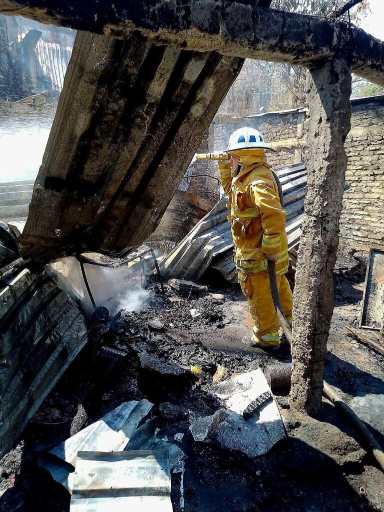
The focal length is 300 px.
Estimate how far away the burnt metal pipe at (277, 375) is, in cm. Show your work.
Opposite edges: (263, 373), (291, 373)
Real span ≈ 29.5 cm
Apparent span = 291 - 263 = 28 px
Distance = focal length * real span / apparent span = 300 * 29.5 / 28 = 316.1 cm
